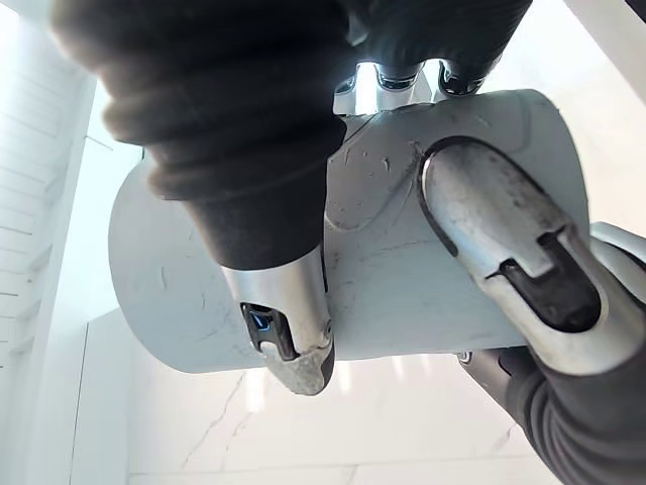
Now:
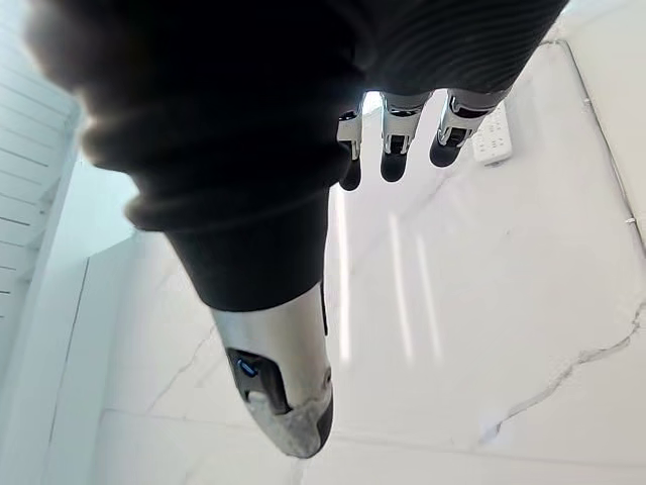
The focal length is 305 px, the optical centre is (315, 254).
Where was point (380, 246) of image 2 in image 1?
hidden
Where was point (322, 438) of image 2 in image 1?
on the gripper
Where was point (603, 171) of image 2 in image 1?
hidden
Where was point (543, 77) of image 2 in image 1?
hidden
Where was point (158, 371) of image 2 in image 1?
[188, 428]
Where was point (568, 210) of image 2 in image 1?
hidden
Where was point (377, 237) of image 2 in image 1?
hidden
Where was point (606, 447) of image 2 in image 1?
hidden
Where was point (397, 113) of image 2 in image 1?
on the gripper
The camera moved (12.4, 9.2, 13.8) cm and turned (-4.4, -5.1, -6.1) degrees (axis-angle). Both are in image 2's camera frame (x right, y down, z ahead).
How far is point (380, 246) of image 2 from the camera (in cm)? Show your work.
In image 1: hidden, so can't triangulate
Depth by eye ≈ 70.6 cm
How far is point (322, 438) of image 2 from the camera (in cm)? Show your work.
In image 1: it moves with the camera, so can't triangulate
Depth by eye ≈ 10.0 cm
